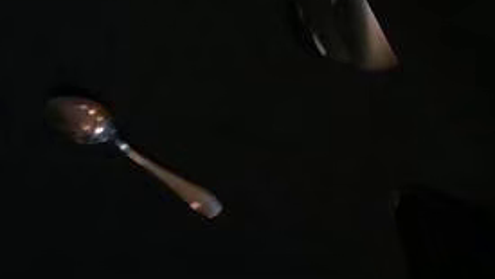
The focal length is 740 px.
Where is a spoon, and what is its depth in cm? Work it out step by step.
Location: (83, 121)
Edge pixels: (49, 101), (214, 196)
Size in pixels = √((214 − 49)² + (196 − 101)²) = 190 px
True size ≈ 13.3 cm
Depth = focal length × true size / size in pixels = 740 × 13.3 / 190 = 51.8 cm
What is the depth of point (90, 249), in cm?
52.6
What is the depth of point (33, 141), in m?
0.499
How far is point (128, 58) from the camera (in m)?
0.482
